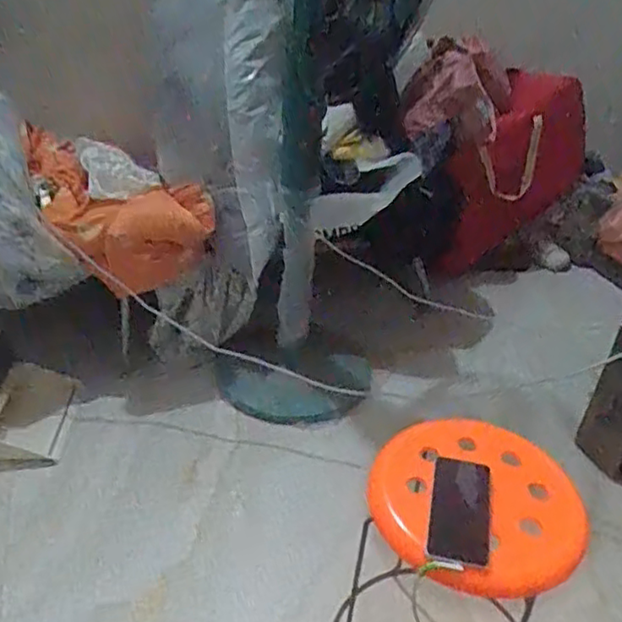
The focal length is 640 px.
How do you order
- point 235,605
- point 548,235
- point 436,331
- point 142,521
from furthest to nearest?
1. point 548,235
2. point 436,331
3. point 142,521
4. point 235,605

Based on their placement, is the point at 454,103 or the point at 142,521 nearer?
the point at 142,521

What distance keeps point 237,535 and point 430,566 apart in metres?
0.720

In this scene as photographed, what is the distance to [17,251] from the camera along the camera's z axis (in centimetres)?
140.2

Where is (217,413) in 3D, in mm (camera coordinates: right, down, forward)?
(-226, 249, 1542)

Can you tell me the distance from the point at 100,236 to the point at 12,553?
0.701 m

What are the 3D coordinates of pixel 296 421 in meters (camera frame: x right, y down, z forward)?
(-0.036, 0.266, 1.535)

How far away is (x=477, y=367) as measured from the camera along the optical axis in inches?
70.16

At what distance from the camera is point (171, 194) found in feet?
4.778

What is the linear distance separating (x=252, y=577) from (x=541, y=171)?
1.618 metres

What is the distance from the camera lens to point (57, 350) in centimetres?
153.9

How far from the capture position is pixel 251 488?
4.717ft

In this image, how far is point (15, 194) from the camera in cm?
133.9

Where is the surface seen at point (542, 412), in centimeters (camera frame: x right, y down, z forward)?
(54.5, 23.9, 149.7)

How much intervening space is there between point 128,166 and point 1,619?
0.957 meters

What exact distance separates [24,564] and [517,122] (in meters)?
1.843

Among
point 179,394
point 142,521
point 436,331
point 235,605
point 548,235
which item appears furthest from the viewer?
point 548,235

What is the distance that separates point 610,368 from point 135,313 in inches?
42.56

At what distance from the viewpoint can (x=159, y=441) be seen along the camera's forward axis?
1489 millimetres

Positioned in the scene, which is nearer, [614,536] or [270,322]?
[614,536]

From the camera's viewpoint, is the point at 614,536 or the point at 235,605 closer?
the point at 235,605

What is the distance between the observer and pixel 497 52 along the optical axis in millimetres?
2031

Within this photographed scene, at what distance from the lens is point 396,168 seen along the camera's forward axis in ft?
5.077
